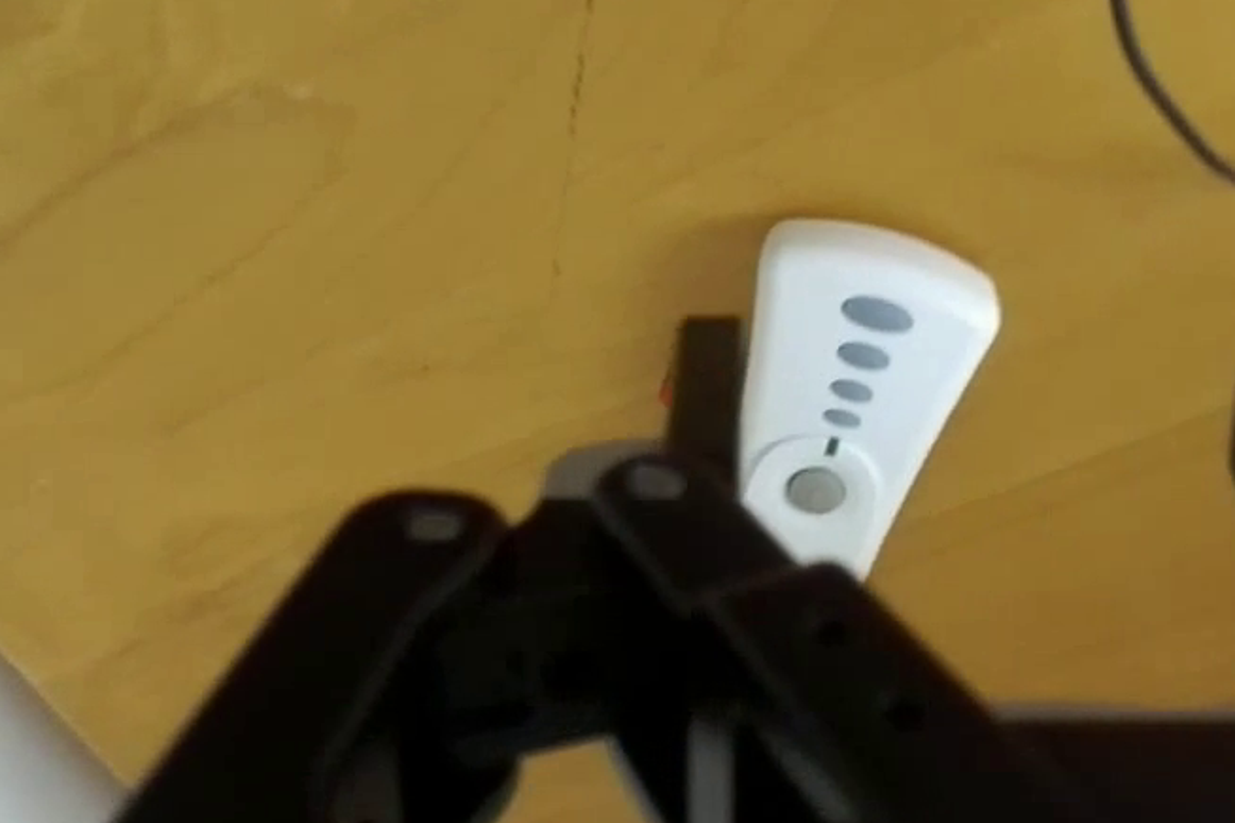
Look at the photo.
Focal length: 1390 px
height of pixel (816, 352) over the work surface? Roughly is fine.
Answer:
30 mm.
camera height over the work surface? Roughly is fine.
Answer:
325 mm.
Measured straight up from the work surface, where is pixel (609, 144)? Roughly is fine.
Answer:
0 mm.
